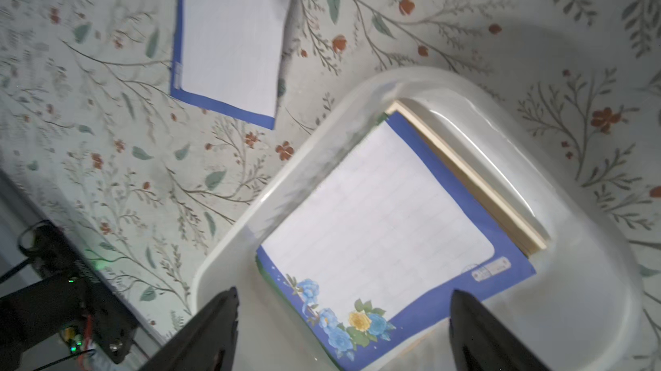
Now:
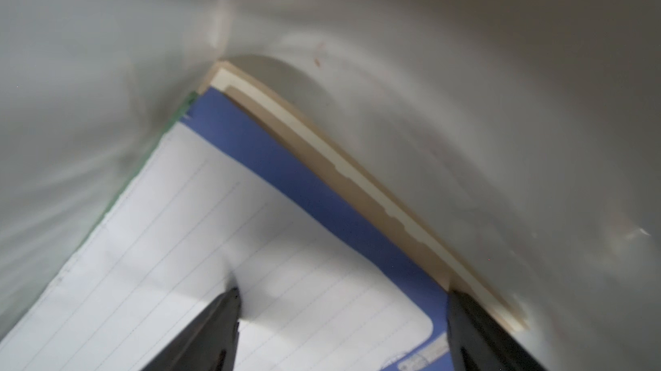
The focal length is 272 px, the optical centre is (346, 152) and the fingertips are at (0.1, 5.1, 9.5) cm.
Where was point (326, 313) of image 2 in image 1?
[433, 230]
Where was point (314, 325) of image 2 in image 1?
[426, 237]
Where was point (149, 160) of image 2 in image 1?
[363, 135]
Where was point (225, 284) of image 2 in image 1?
[383, 210]
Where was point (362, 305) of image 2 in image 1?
[451, 228]
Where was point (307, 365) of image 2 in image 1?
[417, 262]
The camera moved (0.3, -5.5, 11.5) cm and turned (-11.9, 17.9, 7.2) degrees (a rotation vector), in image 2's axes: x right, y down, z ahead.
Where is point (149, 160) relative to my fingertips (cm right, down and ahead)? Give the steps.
Same point in image 1: (363, 135)
Lens distortion: small
Corrected for the turn = (363, 135) rotated by (11.9, -17.9, -7.2) degrees = (269, 78)
Shift in x = 269 - 149 = 120 px
Pixels from centre = 269 - 346 = -77 px
Depth = (focal length × move right - pixels from centre × move ahead) / shift = (272 × 0.3 - (-77) × 11.5) / 120 = (81.6 - (-885.5)) / 120 = 967.1 / 120 = 8.1 cm
Right of the camera = (x - centre x) × depth / focal length = (149 - 346) × 8.1 / 272 = -5.9 cm
Down from the camera = (y - centre y) × depth / focal length = (160 - 152) × 8.1 / 272 = 0.2 cm
From the fingertips = (right, down, depth) - fingertips = (-5.9, 0.2, 8.1) - (0.1, 5.1, 9.5) = (-6.0, -4.9, -1.4) cm
Is that point where the fingertips would close? no
